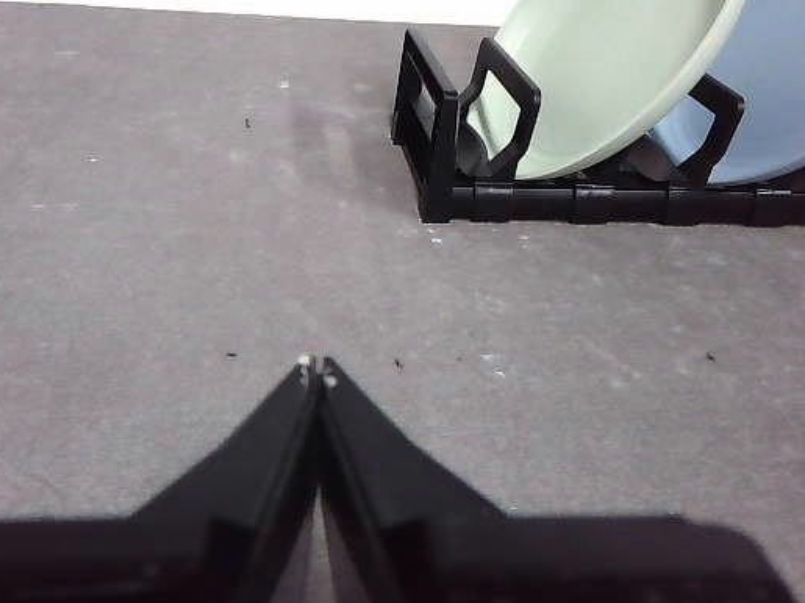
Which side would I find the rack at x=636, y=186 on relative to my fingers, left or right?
right
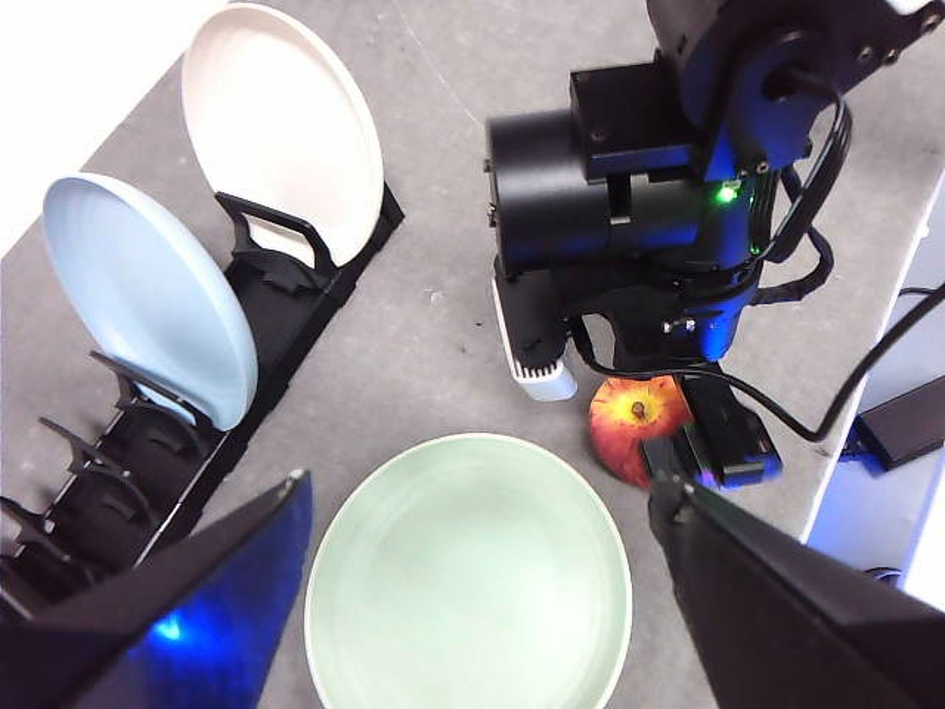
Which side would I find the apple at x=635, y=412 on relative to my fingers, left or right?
right
